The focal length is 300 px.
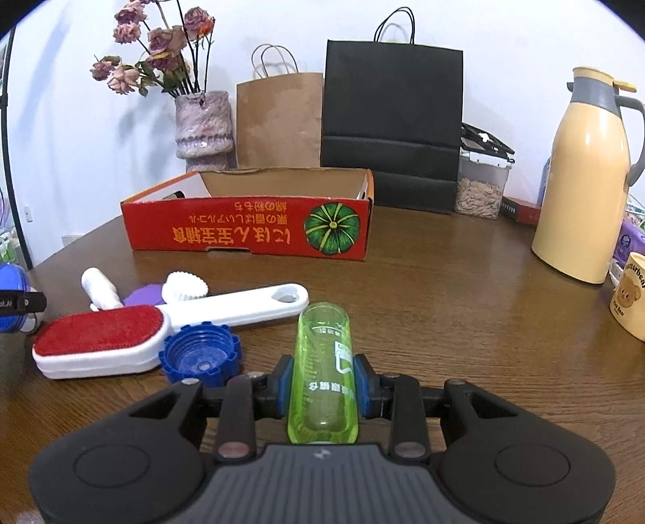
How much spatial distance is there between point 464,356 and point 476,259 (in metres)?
0.192

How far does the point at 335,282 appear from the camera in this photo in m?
0.287

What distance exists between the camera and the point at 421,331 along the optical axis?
226 millimetres

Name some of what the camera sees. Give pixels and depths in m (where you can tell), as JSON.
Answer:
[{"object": "green tube", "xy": [323, 375], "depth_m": 0.114}, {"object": "mug", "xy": [631, 294]}]

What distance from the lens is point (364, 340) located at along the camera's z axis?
8.57 inches

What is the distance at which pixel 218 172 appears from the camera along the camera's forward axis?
0.509 metres

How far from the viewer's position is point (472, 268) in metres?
0.322

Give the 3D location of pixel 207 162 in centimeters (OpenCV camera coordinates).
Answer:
(-25.3, -27.9, 57.1)

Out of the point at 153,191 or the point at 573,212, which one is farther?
the point at 153,191

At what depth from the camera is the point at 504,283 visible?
29.6 cm

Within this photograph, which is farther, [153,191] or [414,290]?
[153,191]

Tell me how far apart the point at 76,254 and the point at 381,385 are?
1.659 ft

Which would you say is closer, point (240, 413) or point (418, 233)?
point (240, 413)

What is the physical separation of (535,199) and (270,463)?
76.2 centimetres

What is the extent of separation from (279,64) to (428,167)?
1.332 ft

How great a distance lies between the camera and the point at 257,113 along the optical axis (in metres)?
0.545

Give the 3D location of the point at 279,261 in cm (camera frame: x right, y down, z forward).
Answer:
(-4.8, -3.2, 32.4)

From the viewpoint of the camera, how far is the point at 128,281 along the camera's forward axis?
11.30 inches
